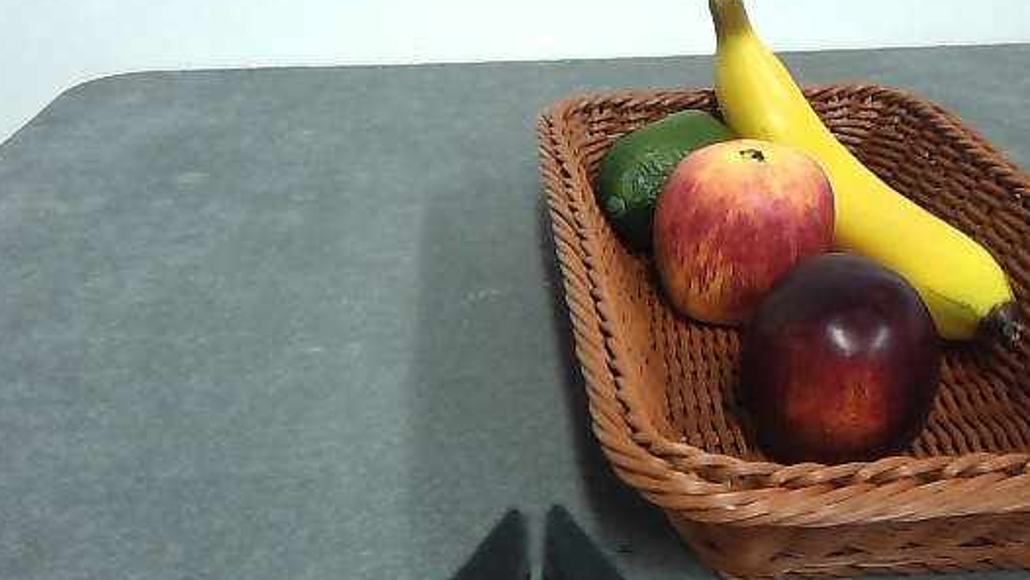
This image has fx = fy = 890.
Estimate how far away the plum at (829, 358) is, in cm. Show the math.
Actual size ≈ 6.1 cm
Endpoints: (741, 358), (940, 358)
Size in pixels = 940 − 741 = 199 px
Depth = focal length × actual size ÷ size in pixels = 890 × 6.1 ÷ 199 = 27.3 cm
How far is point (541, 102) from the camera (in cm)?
62.5
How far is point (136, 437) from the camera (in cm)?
31.8
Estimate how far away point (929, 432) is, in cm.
30.7
